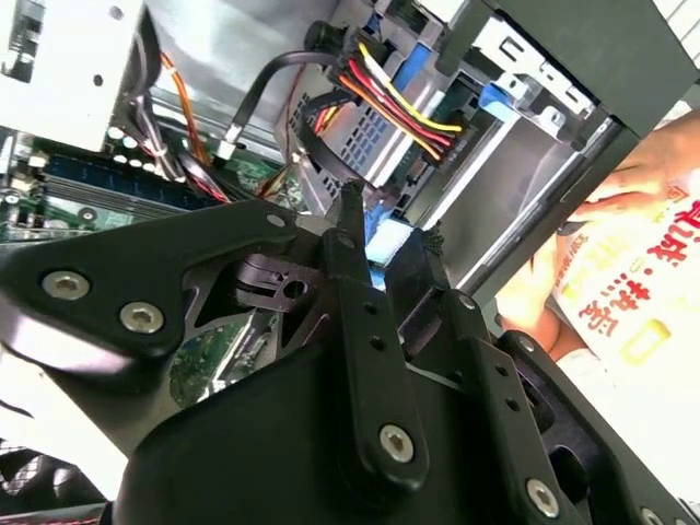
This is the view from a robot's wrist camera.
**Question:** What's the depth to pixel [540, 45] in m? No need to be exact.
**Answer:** Approx. 0.16 meters

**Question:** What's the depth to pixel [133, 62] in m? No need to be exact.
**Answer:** Approx. 0.16 meters

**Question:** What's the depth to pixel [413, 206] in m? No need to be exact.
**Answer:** Approx. 0.22 meters

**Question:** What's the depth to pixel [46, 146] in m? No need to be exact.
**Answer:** Approx. 0.26 meters

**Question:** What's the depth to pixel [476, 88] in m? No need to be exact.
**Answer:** Approx. 0.19 meters

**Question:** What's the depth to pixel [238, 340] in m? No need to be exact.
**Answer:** Approx. 0.34 meters

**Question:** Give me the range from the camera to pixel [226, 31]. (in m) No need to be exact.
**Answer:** Approx. 0.27 meters

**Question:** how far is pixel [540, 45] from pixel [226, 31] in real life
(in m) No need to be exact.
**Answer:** Approx. 0.20 meters

